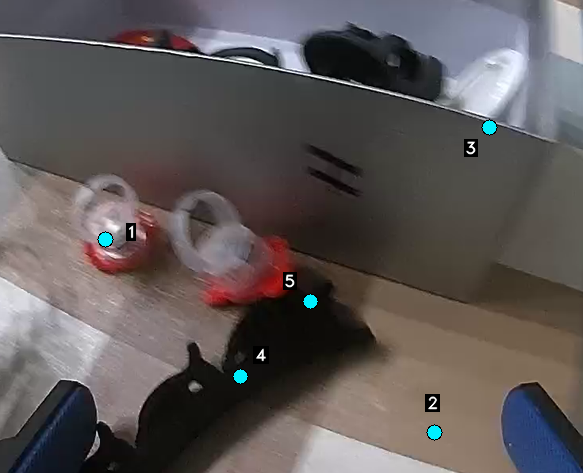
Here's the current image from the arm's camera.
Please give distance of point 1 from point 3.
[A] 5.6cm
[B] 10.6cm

[B] 10.6cm

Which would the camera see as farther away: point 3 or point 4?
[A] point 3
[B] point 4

[B] point 4

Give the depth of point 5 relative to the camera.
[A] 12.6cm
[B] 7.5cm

[A] 12.6cm

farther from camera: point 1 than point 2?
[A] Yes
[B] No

[A] Yes

